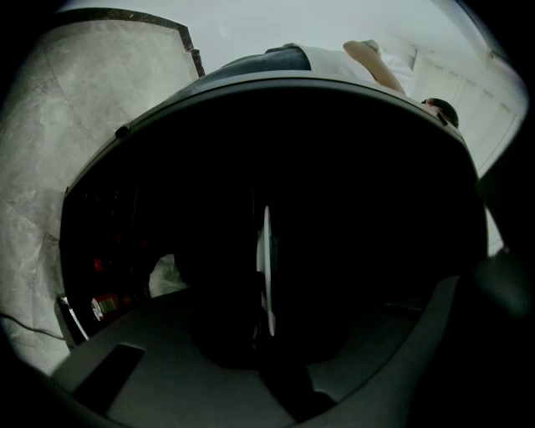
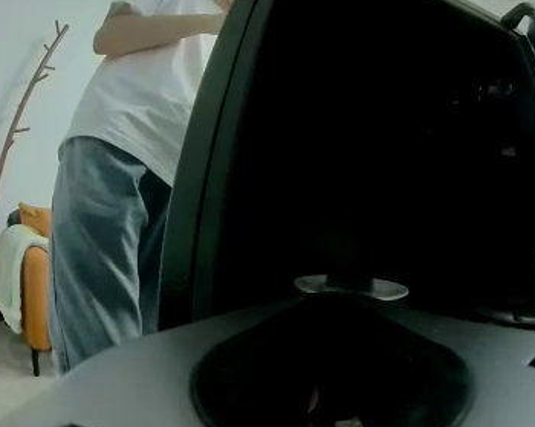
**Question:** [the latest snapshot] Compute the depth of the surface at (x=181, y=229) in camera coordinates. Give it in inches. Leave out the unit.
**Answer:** 5.1

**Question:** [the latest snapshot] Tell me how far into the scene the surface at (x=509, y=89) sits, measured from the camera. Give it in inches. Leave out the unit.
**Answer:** 6.2

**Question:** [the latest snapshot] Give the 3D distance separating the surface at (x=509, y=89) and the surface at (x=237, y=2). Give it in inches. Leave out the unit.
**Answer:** 12.6

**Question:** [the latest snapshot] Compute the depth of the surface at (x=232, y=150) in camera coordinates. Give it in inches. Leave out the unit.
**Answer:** 5.2

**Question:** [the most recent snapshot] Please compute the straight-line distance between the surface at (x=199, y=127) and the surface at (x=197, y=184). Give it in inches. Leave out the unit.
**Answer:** 1.3

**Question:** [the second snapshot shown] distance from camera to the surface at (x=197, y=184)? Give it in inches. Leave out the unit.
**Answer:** 5.1

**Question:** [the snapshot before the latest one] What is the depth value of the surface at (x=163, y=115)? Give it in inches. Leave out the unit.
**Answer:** 2.8

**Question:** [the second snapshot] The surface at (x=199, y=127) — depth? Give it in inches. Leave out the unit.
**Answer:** 5.2

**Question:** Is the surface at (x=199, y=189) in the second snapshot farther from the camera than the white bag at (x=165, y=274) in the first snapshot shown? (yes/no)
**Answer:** No

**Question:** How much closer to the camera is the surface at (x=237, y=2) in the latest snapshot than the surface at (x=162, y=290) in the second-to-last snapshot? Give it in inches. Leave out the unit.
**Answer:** 2.4

